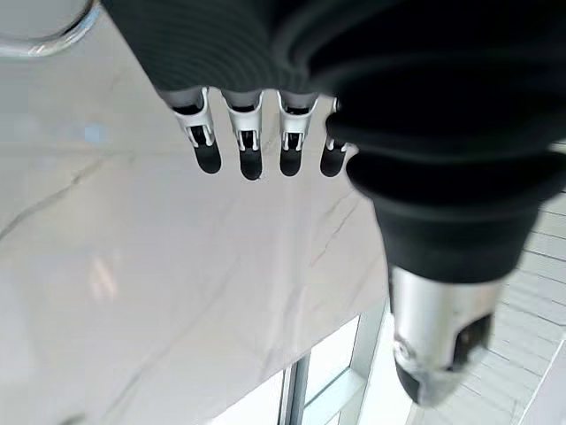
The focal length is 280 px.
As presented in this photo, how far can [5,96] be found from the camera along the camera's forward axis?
39.3 cm

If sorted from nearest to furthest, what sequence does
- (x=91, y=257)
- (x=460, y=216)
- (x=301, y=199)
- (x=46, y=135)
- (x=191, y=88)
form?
(x=460, y=216), (x=191, y=88), (x=46, y=135), (x=91, y=257), (x=301, y=199)

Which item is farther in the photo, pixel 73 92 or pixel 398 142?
pixel 73 92

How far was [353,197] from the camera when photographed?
107.3 centimetres

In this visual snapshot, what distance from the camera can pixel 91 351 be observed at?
0.576 meters

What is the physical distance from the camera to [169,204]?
595 millimetres

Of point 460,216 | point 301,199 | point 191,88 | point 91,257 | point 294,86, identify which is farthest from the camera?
point 301,199

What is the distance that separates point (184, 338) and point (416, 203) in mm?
785

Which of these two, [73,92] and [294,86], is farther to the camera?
[73,92]

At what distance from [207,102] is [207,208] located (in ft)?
1.802

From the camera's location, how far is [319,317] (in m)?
1.167

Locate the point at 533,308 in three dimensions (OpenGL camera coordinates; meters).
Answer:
(1.269, -0.415, -1.431)

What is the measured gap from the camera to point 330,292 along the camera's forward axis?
1172 millimetres

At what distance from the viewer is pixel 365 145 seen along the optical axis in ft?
0.213

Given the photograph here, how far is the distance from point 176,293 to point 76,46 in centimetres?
50.6

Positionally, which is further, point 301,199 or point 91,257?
point 301,199

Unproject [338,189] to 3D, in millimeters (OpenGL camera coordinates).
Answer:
(177, 141, -987)

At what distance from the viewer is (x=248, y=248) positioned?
784 mm

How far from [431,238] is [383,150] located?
23 millimetres

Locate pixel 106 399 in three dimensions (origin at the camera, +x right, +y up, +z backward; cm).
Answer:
(-41.1, -38.8, -62.6)

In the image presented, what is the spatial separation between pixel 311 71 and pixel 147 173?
1.849 feet

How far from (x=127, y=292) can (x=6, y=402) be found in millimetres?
269

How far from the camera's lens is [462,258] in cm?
5.3
